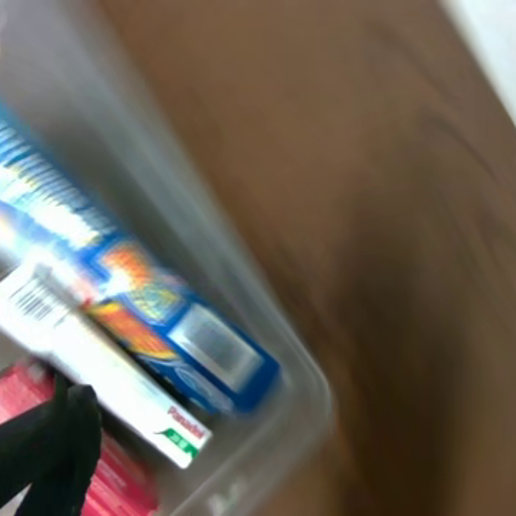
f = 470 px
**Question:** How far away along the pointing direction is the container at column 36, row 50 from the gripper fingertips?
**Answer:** 24 centimetres or so.

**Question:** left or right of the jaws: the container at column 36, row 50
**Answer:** Pretty sure it's left.

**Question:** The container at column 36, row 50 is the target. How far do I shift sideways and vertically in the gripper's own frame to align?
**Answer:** It's 18 centimetres to the left and 7 centimetres up in the gripper's frame.

